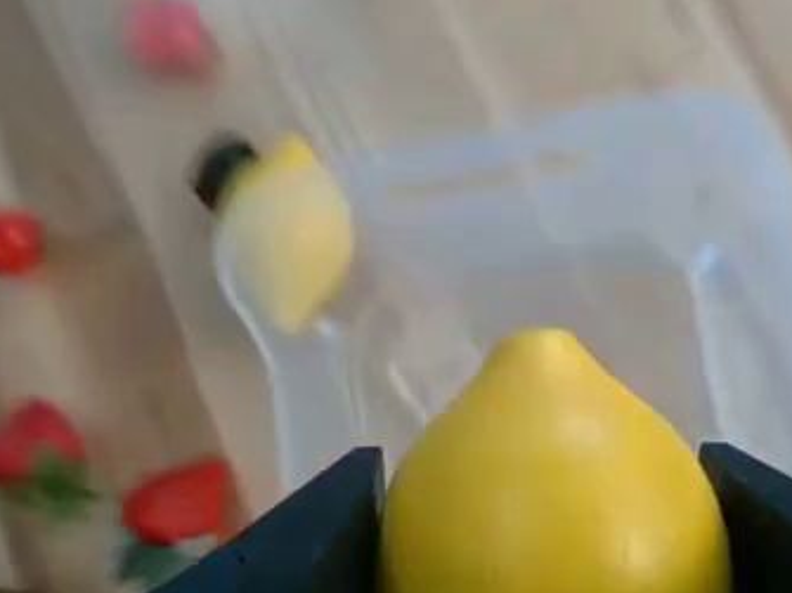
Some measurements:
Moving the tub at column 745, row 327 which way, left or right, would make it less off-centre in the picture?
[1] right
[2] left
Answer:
2
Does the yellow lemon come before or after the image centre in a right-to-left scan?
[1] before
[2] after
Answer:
1
